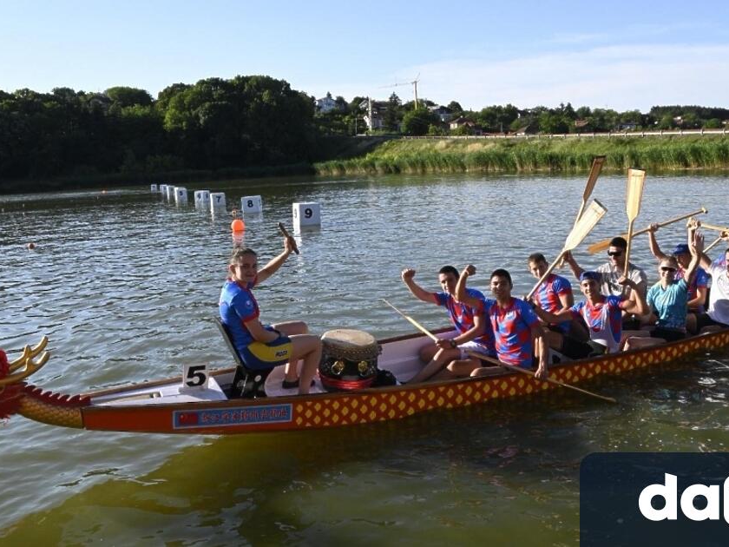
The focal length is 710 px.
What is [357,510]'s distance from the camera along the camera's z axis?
611 cm

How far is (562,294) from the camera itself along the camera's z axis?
8584 mm

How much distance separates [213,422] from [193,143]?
75629 millimetres

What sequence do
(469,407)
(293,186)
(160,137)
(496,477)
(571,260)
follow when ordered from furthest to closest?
(160,137) → (293,186) → (571,260) → (469,407) → (496,477)

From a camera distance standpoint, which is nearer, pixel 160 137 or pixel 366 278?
pixel 366 278

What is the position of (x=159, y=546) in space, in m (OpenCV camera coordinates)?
(-1.64, 2.18, 5.78)

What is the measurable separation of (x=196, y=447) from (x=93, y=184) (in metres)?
62.2

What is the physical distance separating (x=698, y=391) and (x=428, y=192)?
30561mm

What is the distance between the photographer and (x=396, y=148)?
245 feet

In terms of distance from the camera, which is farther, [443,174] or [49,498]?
[443,174]

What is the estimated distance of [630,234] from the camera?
9268 mm

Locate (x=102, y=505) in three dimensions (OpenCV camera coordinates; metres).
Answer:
(-2.34, 2.08, 6.50)

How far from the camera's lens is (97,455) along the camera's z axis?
295 inches

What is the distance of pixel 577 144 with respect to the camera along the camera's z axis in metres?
55.4

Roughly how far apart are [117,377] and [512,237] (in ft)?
42.9

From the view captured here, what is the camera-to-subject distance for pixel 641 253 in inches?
645

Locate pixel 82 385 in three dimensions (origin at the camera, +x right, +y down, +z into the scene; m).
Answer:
(-3.70, 1.47, 9.54)

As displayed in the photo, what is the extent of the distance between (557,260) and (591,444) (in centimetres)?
271

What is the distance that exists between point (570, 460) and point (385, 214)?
2249cm

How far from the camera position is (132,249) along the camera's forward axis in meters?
21.8

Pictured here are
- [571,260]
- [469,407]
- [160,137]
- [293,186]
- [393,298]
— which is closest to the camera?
[469,407]

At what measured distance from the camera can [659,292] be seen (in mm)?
9246

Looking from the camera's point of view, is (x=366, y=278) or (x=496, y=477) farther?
(x=366, y=278)
